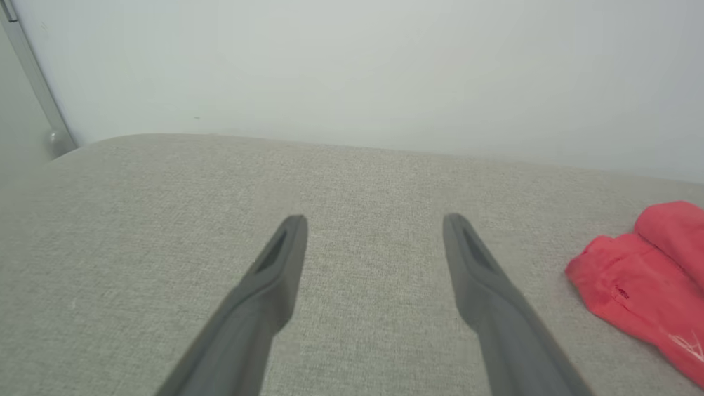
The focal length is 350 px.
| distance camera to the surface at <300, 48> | 0.554 m |
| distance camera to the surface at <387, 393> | 0.168 m |
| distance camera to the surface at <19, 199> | 0.322 m |
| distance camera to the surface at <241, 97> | 0.622 m |
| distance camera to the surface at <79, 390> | 0.176 m |
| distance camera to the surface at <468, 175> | 0.351 m |
